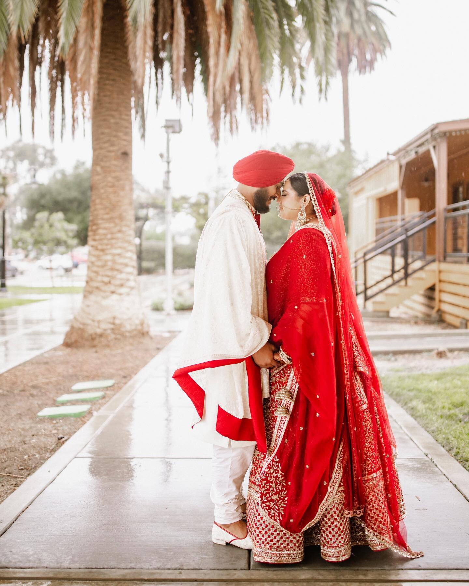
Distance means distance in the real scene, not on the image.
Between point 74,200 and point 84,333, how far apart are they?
28.1 m

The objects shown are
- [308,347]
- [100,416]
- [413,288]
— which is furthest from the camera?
[413,288]

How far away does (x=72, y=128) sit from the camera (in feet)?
33.1

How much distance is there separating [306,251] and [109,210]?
6531mm

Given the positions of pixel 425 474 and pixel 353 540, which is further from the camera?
pixel 425 474

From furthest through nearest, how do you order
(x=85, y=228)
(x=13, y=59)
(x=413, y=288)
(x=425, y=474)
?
(x=85, y=228)
(x=413, y=288)
(x=13, y=59)
(x=425, y=474)

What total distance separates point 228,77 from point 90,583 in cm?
637

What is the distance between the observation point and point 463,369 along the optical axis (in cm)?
664

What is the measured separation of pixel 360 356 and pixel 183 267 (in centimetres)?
3195

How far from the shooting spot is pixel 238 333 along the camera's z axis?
2.69 metres

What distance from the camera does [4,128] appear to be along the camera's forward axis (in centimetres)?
897

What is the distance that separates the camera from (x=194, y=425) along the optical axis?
293 centimetres

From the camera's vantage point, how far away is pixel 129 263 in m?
8.88

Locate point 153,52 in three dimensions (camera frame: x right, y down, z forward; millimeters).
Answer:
(-1447, -4311, 9586)

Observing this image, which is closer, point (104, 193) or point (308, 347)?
point (308, 347)

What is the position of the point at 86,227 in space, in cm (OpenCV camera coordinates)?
(-951, -420, 3422)

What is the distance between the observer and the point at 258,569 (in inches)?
103

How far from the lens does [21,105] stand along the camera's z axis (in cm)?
917

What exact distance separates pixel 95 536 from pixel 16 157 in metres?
75.9

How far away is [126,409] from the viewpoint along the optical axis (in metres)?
5.32

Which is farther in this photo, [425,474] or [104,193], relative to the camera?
[104,193]

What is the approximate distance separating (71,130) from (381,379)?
24.3 ft

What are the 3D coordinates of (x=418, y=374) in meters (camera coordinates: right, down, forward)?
(2.25, 1.00, 6.53)
